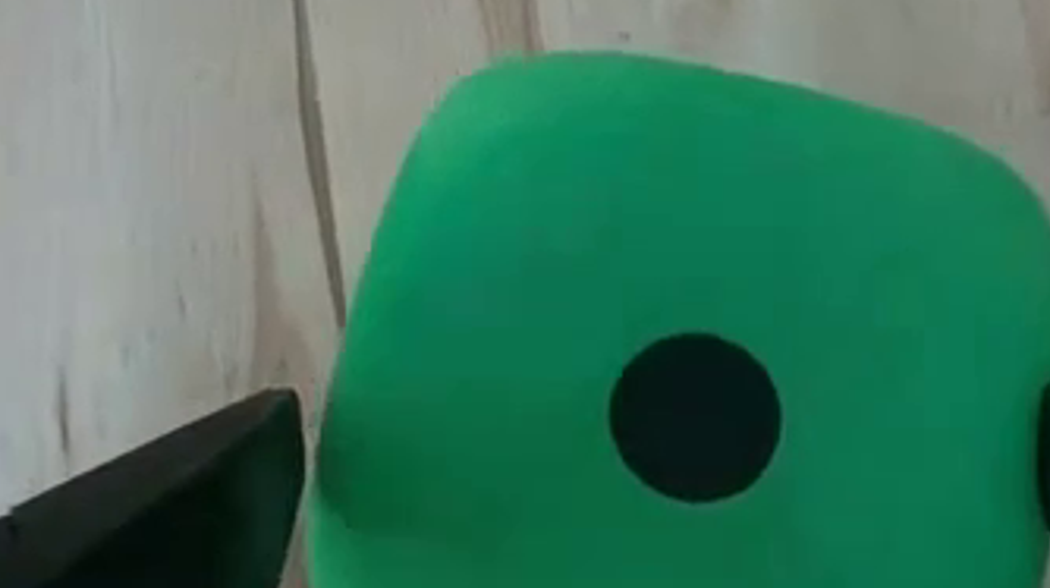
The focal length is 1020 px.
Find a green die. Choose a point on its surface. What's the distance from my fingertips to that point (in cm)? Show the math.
Where the fingertips would meet: at (675, 426), depth ≈ 11.0 cm
Green die: at (680, 539), depth ≈ 10.1 cm
Ahead = object depth - fingertip depth = 10.1 - 11.0 = -0.9 cm
Right of the fingertips ≈ 0.0 cm
Down from the fingertips ≈ 1.0 cm
Distance = √(ahead² + right² + down²) = √((-0.9)² + 0.0² + 1.0²) = 1.3 cm
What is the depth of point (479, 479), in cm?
10.3
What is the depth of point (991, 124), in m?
0.182
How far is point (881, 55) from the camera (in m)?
0.184
